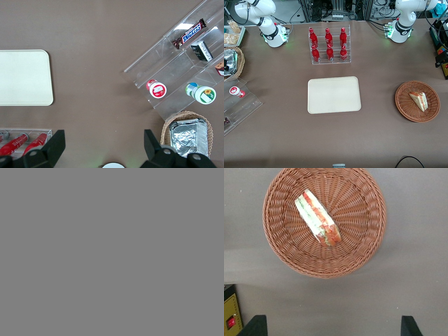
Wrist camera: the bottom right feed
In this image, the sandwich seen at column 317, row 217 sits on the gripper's left.
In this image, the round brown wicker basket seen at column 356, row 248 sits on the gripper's right.
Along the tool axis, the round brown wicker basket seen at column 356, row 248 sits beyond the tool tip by 42.8 cm.
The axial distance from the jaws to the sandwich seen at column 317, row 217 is 33.3 cm.
